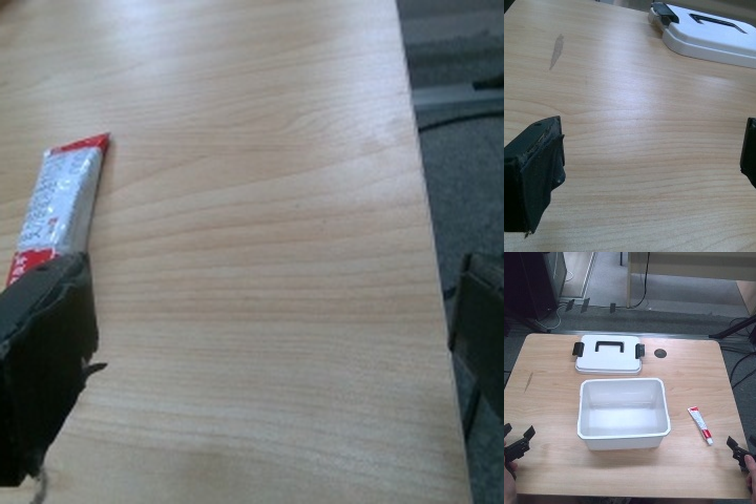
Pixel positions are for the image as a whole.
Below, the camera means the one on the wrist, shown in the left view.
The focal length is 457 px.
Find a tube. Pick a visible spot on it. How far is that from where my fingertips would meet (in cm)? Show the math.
Where the fingertips would meet: pixel (272, 287), depth ≈ 11.2 cm
Tube: pixel (60, 209), depth ≈ 17.4 cm
Forward = object depth − fingertip depth = 17.4 − 11.2 = 6.2 cm
Right of the fingertips ≈ -7.6 cm
Down from the fingertips ≈ -2.5 cm
Total distance = √(forward² + right² + down²) = √(6.2² + (-7.6)² + (-2.5)²) = 10.1 cm
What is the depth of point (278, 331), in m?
0.14
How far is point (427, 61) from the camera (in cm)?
140.7
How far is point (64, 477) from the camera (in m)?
0.12
